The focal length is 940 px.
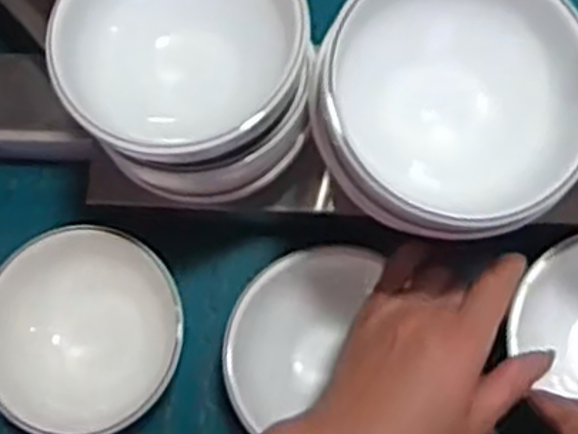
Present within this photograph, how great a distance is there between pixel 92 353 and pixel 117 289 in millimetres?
40

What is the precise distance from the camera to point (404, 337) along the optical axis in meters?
0.437

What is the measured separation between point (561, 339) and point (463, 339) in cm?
9.8

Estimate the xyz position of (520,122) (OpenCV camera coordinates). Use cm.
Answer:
(10.0, -4.1, 41.6)

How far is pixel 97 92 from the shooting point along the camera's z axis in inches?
16.99

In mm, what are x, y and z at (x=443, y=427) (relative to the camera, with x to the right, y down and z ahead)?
(68, 93, 424)

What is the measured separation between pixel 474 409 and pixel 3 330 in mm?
257

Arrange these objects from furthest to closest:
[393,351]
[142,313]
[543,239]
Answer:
[142,313]
[543,239]
[393,351]

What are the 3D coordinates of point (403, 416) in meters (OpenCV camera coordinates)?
(0.050, 0.087, 0.419)

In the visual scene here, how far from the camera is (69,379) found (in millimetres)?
537

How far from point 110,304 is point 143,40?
0.570ft

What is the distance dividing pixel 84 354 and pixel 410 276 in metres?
0.196

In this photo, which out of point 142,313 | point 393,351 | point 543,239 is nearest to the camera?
point 393,351

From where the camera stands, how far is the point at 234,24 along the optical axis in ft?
1.469

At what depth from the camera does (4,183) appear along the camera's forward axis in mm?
589

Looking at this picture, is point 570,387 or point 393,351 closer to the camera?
point 393,351

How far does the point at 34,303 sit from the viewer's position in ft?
1.719

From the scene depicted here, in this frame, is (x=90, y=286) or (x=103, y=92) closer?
(x=103, y=92)

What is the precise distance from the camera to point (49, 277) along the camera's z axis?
1.726ft

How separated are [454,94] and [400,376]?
12.6 cm

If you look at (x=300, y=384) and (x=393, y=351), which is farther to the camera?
(x=300, y=384)

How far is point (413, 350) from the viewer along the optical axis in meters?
0.430

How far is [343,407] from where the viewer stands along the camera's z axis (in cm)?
42.8
